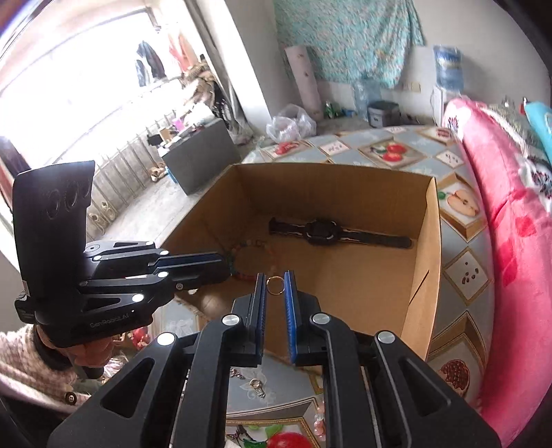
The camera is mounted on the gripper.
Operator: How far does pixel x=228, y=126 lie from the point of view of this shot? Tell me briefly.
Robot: Approximately 1.84 m.
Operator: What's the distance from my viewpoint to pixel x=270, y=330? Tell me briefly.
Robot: Somewhere near 0.24 m.
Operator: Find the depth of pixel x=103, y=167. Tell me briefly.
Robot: Roughly 1.70 m from the viewpoint.
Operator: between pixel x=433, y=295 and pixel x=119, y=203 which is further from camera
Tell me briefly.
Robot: That would be pixel x=119, y=203.
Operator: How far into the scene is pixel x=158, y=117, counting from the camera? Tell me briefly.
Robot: Around 2.02 m.
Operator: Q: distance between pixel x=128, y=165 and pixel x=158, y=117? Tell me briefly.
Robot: Around 0.67 m, point to point.
